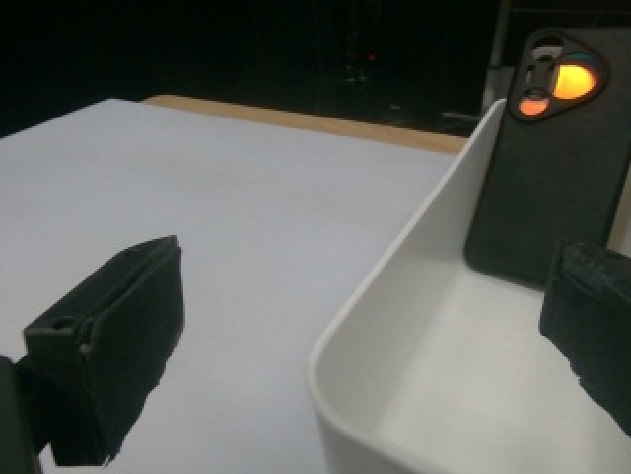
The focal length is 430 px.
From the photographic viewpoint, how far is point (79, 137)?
0.538 meters

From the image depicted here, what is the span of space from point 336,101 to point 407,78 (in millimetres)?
431

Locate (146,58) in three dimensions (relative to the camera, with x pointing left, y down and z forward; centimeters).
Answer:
(55.9, -59.3, 141.9)

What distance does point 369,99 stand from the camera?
199.0 centimetres

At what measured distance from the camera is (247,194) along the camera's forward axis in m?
0.394

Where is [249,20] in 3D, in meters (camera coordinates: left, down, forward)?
(0.227, -0.746, 1.476)

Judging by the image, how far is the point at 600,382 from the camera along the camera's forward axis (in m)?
0.077

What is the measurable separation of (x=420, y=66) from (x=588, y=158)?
5.663 ft

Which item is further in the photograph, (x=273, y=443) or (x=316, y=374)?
(x=273, y=443)

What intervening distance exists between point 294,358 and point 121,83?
138.2 cm

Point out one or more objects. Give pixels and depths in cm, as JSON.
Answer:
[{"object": "long white tray", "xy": [395, 287], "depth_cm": 17.5}, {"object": "black phone", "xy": [560, 157], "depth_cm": 26.3}]

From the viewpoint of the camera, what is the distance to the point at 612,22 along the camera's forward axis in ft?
4.713

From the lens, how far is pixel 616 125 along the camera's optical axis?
0.826 ft

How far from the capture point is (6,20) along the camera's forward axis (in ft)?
3.336

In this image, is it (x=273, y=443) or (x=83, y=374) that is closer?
(x=83, y=374)

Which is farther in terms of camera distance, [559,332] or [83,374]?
[559,332]

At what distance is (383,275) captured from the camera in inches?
6.20
